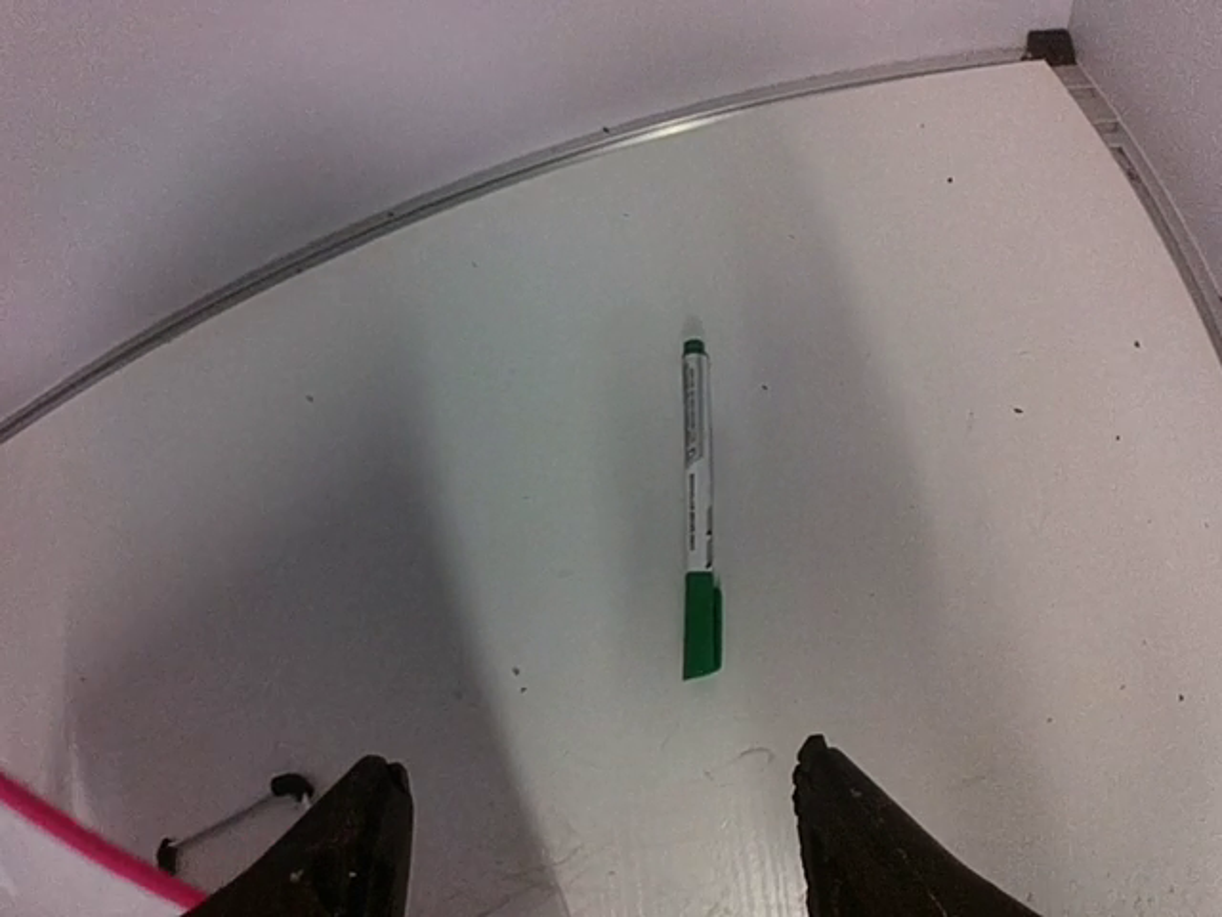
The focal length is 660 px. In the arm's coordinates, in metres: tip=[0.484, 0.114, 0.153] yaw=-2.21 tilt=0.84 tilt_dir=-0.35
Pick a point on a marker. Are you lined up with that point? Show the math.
Marker: at (701, 591)
Going straight down, the gripper lands at: (731, 719)
Offset right in the image ≈ -0.010 m
Offset up in the image ≈ 0.052 m
Image right, in the arm's axes = (cos(yaw), sin(yaw)) = (cos(-2.21), sin(-2.21)) = (-0.597, -0.803)
Image up, in the arm's axes = (-sin(yaw), cos(yaw)) = (0.803, -0.597)
Move = offset right × image right + offset up × image up = -0.010 × (-0.597, -0.803) + 0.052 × (0.803, -0.597) = (0.048, -0.023) m
New position = tip + move = (0.484, 0.114) + (0.048, -0.023) = (0.532, 0.091) m
Distance to move = √(0.048² + (-0.023)²) = 0.053 m
Lined up (within 0.02 m)? 0.053 ≥ 0.02, so no
